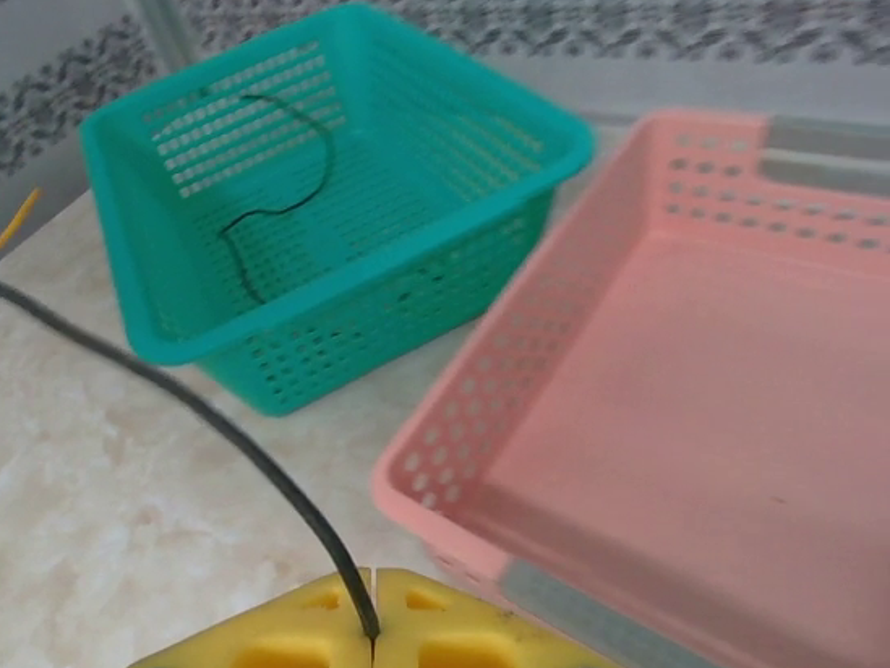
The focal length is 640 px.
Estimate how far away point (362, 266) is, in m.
0.302
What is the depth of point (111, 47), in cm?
71.8
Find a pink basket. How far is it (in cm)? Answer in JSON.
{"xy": [647, 459], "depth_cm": 31.2}
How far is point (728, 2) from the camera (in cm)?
45.0
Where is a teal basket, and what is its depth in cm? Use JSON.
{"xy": [433, 161], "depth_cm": 49.7}
